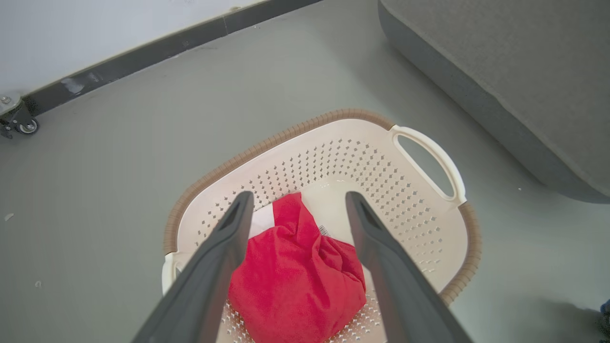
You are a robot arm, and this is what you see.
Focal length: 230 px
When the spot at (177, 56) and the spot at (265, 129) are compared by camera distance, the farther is the spot at (177, 56).
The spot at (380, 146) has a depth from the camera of 317 millimeters.
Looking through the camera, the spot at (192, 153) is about 459 millimeters away.
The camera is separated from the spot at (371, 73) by 555 millimeters.
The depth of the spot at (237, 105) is 508 millimeters.
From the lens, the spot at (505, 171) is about 457 millimeters away.
